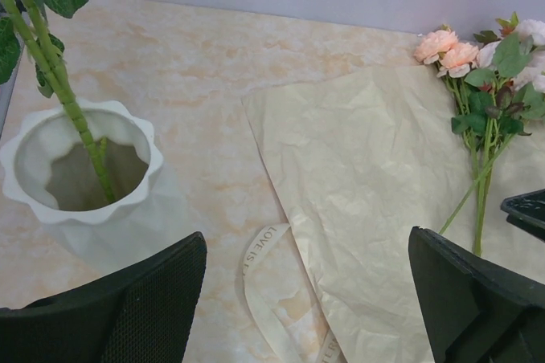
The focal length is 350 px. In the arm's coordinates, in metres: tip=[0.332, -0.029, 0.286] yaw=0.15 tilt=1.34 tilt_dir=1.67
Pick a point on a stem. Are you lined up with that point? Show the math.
Stem: at (44, 55)
Spot straight below the gripper: (256, 316)
Offset right in the picture: about -0.121 m
Offset up in the picture: about 0.070 m
Picture right, in the arm's axes = (cos(yaw), sin(yaw)) = (cos(0.15), sin(0.15)) = (0.989, 0.149)
Picture up, in the arm's axes = (-sin(yaw), cos(yaw)) = (-0.149, 0.989)
Move = offset right * picture right + offset up * picture up = -0.121 * (0.989, 0.149) + 0.070 * (-0.149, 0.989) = (-0.130, 0.051) m
Target = tip + move = (0.332, -0.029) + (-0.130, 0.051) = (0.202, 0.022) m
Length of the move = sqrt((-0.130)^2 + 0.051^2) = 0.140 m
Lined up (within 0.02 m)? 0.140 >= 0.02, so no
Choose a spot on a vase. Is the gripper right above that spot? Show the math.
Vase: at (115, 233)
Spot straight below the gripper: (256, 316)
Offset right in the picture: about -0.094 m
Offset up in the picture: about 0.013 m
Picture right, in the arm's axes = (cos(yaw), sin(yaw)) = (cos(0.15), sin(0.15)) = (0.989, 0.149)
Picture up, in the arm's axes = (-sin(yaw), cos(yaw)) = (-0.149, 0.989)
Move = offset right * picture right + offset up * picture up = -0.094 * (0.989, 0.149) + 0.013 * (-0.149, 0.989) = (-0.095, -0.001) m
Target = tip + move = (0.332, -0.029) + (-0.095, -0.001) = (0.237, -0.030) m
Length of the move = sqrt((-0.095)^2 + (-0.001)^2) = 0.095 m
Lined up (within 0.02 m)? 0.095 >= 0.02, so no
